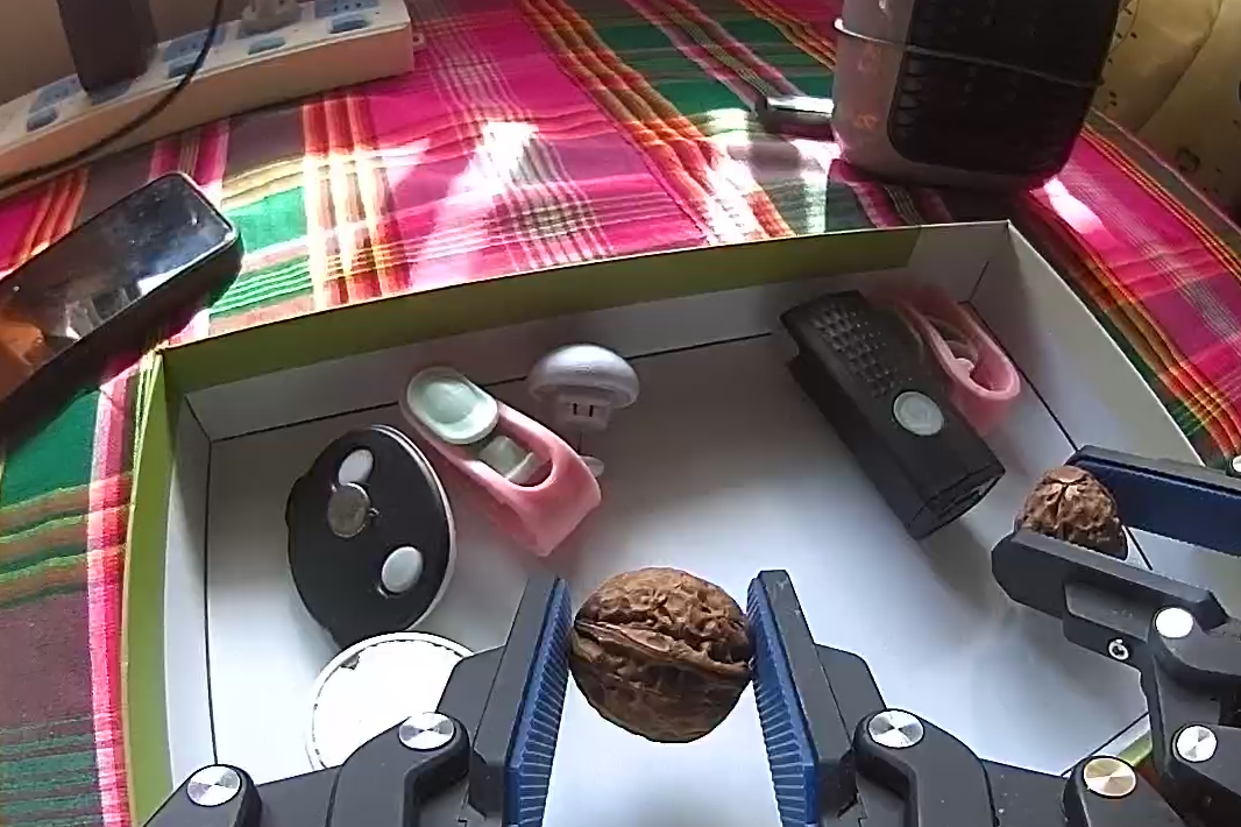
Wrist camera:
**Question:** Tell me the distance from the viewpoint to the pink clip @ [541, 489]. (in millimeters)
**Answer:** 143

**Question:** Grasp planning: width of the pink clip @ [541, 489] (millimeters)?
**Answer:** 19

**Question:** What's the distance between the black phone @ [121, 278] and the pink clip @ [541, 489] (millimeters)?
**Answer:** 167

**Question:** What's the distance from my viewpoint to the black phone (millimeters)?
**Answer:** 184

